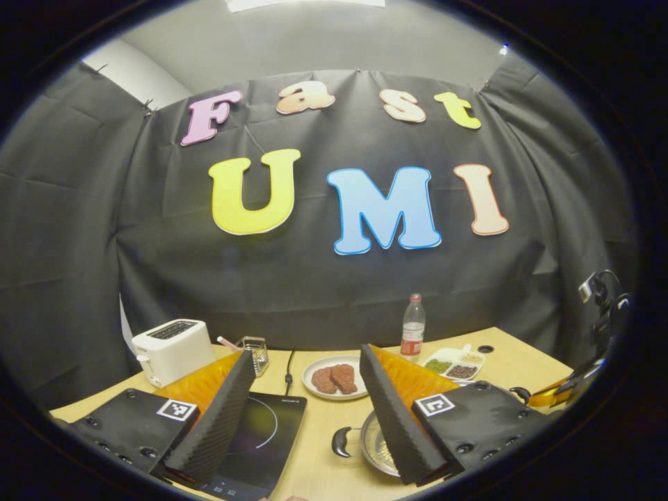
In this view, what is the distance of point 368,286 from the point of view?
0.696 meters

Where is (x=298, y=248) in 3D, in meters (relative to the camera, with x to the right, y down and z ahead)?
(-0.112, -0.006, 0.703)

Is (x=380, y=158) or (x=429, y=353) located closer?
(x=429, y=353)

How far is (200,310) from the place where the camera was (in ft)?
2.243

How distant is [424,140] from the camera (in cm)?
73.5

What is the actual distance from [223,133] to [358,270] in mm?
833

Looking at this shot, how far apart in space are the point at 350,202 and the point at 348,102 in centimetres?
53.6

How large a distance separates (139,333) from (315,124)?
1.288 m

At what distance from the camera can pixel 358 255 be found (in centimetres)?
70.4

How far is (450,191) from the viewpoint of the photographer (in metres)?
0.707

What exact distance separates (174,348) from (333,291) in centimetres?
51.0

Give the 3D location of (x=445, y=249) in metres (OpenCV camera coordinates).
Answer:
(0.380, -0.005, 0.685)

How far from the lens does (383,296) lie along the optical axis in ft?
2.267

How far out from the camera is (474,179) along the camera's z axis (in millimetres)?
702

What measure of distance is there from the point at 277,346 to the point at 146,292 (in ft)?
1.980

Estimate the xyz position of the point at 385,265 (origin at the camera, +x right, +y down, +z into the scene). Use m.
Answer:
(0.166, 0.053, 0.694)

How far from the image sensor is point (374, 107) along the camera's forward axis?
74.6 centimetres

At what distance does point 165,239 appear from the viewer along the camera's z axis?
67.1cm

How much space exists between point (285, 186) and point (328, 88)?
623mm
